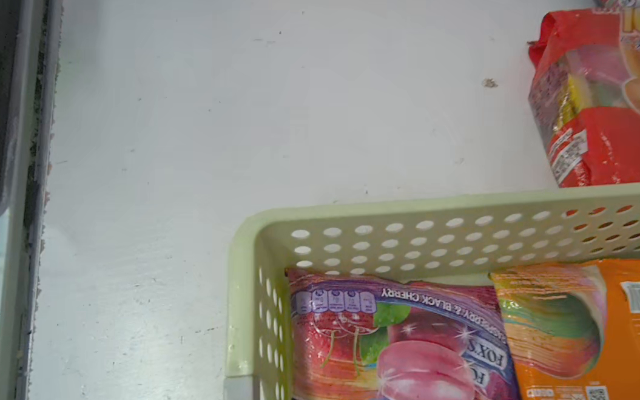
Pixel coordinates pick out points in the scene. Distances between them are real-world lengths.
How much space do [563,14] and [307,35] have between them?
0.601 ft

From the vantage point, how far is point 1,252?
0.816ft

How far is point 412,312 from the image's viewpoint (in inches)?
8.14

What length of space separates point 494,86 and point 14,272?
0.35 metres

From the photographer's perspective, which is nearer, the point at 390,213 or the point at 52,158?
the point at 390,213

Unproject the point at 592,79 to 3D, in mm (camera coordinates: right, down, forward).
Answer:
(172, -69, 261)

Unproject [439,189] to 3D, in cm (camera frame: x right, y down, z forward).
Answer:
(8.3, -0.5, 28.1)

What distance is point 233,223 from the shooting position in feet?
0.86

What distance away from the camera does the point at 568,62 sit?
271 mm

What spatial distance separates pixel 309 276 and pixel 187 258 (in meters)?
0.09

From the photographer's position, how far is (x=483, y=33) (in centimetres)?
35.0

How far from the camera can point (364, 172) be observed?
0.28m

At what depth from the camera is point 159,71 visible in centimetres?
31.7

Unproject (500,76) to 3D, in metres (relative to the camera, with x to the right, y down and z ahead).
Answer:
(0.143, -0.089, 0.330)

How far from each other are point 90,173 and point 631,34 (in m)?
0.37

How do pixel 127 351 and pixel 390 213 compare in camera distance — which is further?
pixel 127 351

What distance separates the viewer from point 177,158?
0.28 m

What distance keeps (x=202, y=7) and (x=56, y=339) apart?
0.25m

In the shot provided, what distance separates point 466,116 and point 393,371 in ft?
0.64

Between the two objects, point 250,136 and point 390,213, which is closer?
point 390,213

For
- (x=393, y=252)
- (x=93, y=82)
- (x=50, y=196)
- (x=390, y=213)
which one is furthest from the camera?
(x=93, y=82)

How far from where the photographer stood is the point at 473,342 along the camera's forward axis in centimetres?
20.3

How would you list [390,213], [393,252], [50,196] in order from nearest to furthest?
1. [390,213]
2. [393,252]
3. [50,196]
